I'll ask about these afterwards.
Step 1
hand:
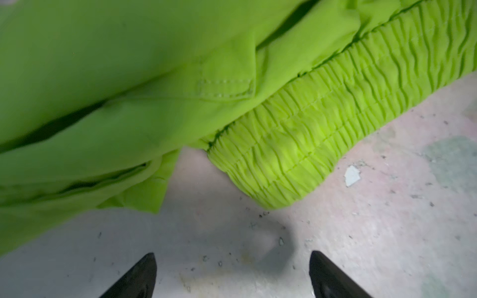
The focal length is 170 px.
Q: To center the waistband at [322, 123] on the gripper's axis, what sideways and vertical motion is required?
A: right 5.0 cm, then up 6.4 cm
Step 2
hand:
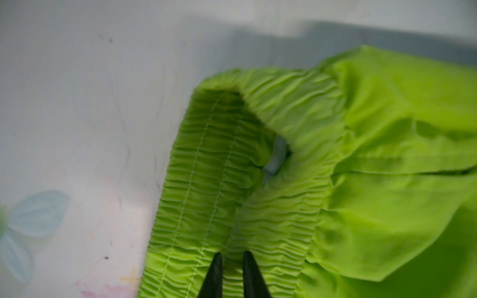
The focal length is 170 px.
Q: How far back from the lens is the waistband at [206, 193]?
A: ~10.3 cm
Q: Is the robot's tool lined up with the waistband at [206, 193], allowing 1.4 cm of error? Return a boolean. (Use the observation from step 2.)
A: false
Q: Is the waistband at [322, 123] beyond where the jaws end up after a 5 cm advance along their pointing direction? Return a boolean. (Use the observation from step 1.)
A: false
